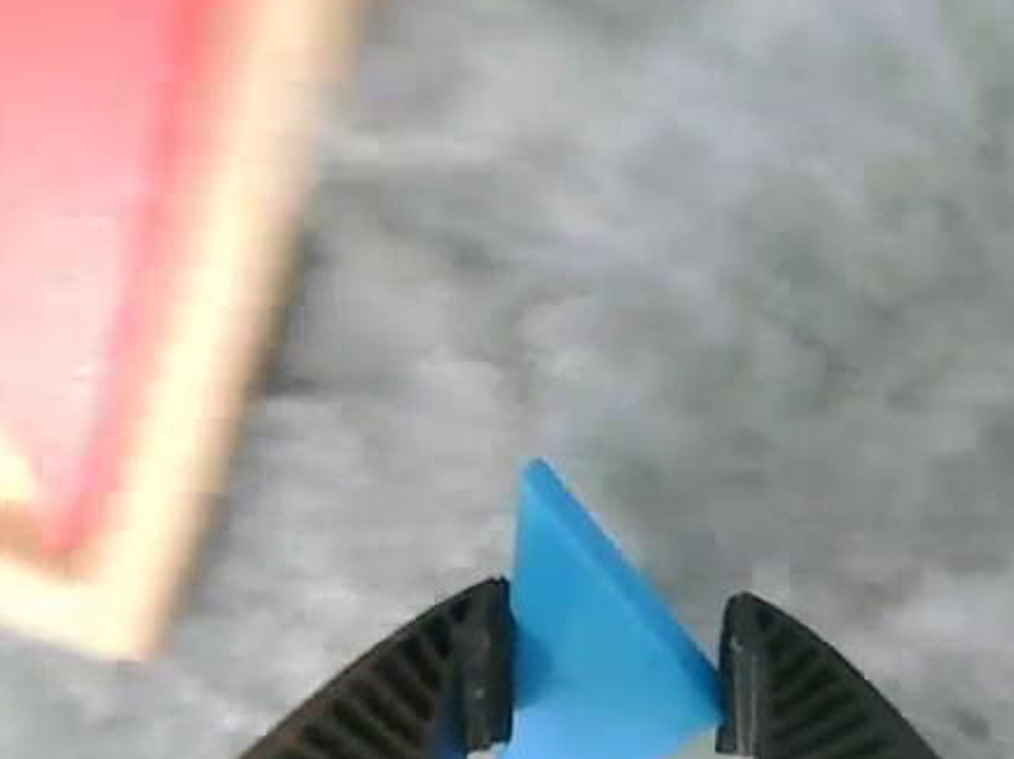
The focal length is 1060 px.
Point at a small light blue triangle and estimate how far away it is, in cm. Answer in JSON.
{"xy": [582, 678], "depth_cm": 12.0}
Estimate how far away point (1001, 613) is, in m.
0.15
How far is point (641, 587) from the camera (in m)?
0.12
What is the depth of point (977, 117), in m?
0.12
